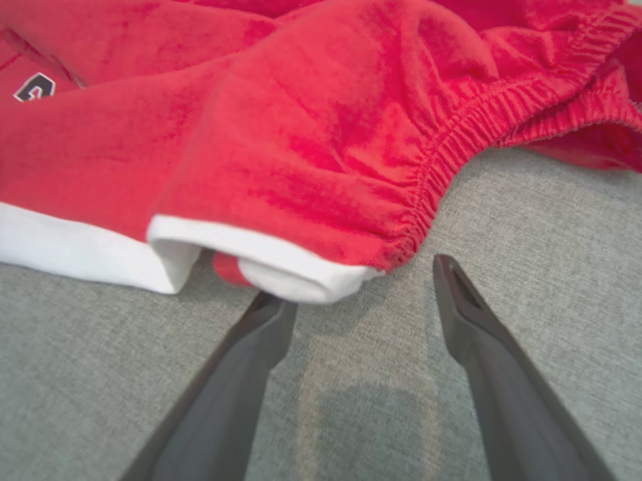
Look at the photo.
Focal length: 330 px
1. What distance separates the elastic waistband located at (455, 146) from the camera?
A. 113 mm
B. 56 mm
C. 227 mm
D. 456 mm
A. 113 mm
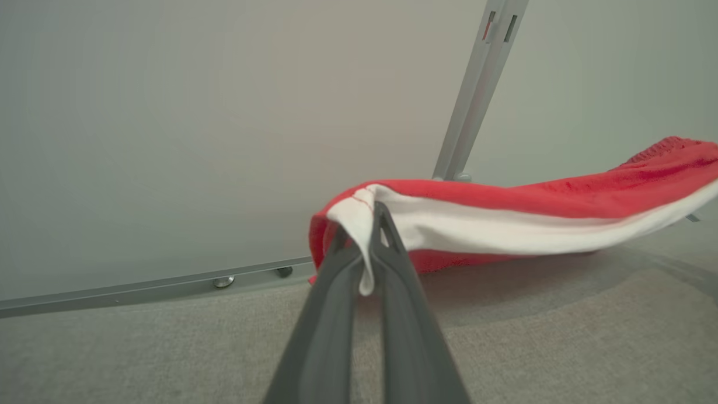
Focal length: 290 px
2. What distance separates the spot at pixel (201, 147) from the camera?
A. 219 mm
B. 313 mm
B. 313 mm
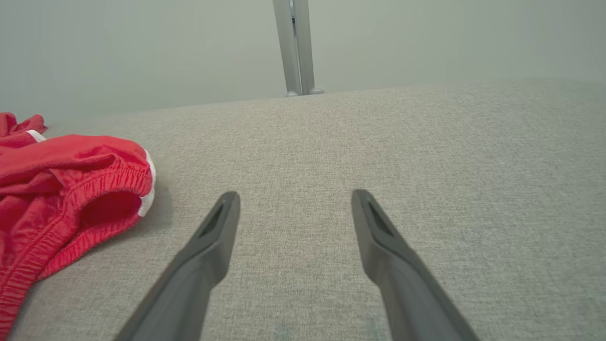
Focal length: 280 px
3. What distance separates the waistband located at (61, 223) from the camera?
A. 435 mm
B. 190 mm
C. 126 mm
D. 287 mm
B. 190 mm
